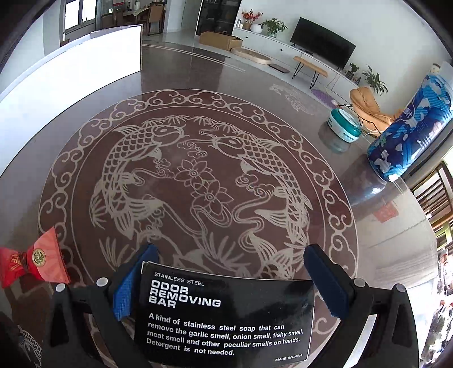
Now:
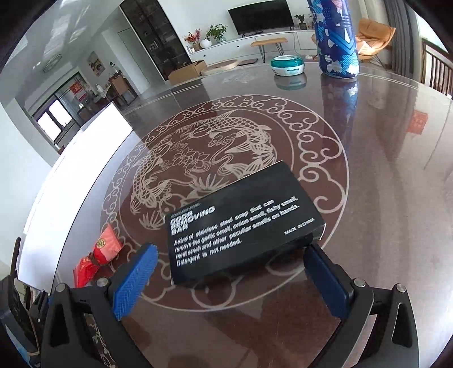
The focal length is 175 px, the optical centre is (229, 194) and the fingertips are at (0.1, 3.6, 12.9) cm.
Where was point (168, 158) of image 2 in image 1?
[171, 157]
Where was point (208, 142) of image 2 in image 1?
[237, 175]
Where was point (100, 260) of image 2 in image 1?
[34, 274]
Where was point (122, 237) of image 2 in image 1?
[68, 250]
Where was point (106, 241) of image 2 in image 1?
[47, 257]
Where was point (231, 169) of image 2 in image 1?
[257, 247]
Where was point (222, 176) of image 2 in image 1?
[243, 251]
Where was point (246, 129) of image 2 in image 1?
[288, 189]
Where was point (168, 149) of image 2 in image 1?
[175, 141]
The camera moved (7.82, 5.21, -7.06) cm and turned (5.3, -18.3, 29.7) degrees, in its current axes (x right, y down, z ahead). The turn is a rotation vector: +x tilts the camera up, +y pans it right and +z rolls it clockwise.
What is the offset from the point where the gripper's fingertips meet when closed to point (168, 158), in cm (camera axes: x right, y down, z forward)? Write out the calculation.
Match in image 1: (171, 157)
Lens distortion: small
With the camera's turn undone = (171, 157) rotated by (-5.3, 18.3, -29.7) degrees = (221, 192)
Parallax in x = 221 - 168 = 53 px
Pixels from centre = 221 - 229 = -8 px
Depth = (focal length · move right - pixels from centre · move ahead) / parallax = (175 · 7.82 - (-8) · (-7.06)) / 53 = (1368.5 - 56.48) / 53 = 1312.02 / 53 = 24.8 cm
Right of the camera ≈ -9.2 cm
Down from the camera ≈ -5.5 cm
Offset = (right, down, depth) - fingertips = (-9.2, -5.5, 24.8) - (0.1, 3.6, 12.9) = (-9.3, -9.1, 11.9) cm
Is that point where the fingertips would close? no
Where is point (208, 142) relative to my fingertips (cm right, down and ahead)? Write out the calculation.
Match in image 1: (237, 175)
Lens distortion: small
With the camera's turn undone = (237, 175) rotated by (-5.3, 18.3, -29.7) degrees = (286, 174)
Parallax in x = 286 - 208 = 78 px
Pixels from centre = 286 - 229 = 57 px
Depth = (focal length · move right - pixels from centre · move ahead) / parallax = (175 · 7.82 - 57 · (-7.06)) / 78 = (1368.5 - (-402.42)) / 78 = 1770.92 / 78 = 22.7 cm
Right of the camera ≈ -2.9 cm
Down from the camera ≈ -7.0 cm
Offset = (right, down, depth) - fingertips = (-2.9, -7.0, 22.7) - (0.1, 3.6, 12.9) = (-3.0, -10.6, 9.8) cm
Is that point where the fingertips would close? no
